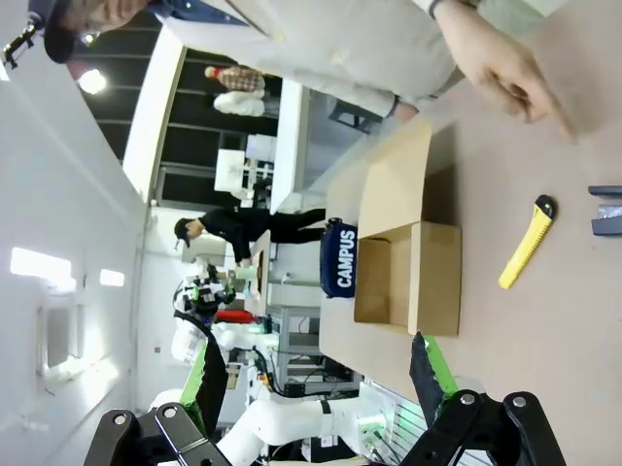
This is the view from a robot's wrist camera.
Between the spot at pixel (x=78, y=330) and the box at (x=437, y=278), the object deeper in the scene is the spot at pixel (x=78, y=330).
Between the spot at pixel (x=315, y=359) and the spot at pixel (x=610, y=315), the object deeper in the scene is the spot at pixel (x=315, y=359).
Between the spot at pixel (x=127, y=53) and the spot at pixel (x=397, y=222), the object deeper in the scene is the spot at pixel (x=127, y=53).
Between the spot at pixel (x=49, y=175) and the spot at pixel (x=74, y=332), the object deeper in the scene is the spot at pixel (x=74, y=332).
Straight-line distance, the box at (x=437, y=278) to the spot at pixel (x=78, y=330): 3.57 m.
